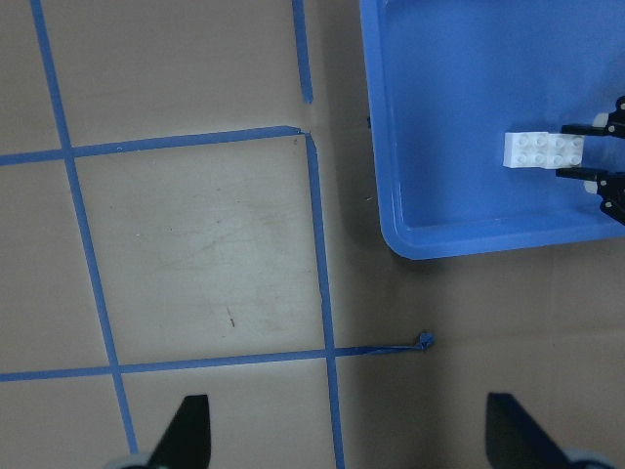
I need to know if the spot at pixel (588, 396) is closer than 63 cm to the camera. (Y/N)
Y

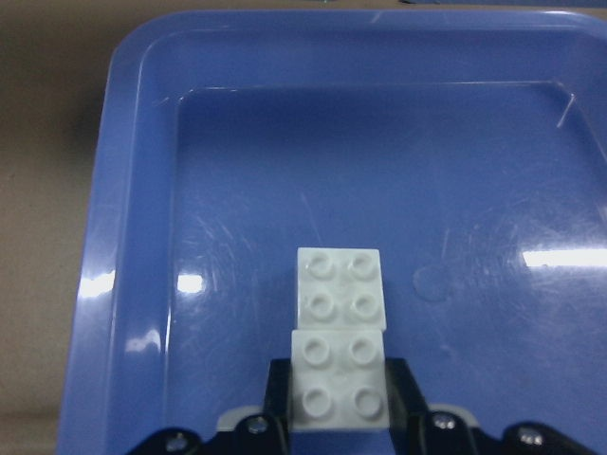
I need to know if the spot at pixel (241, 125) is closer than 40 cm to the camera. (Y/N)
Y

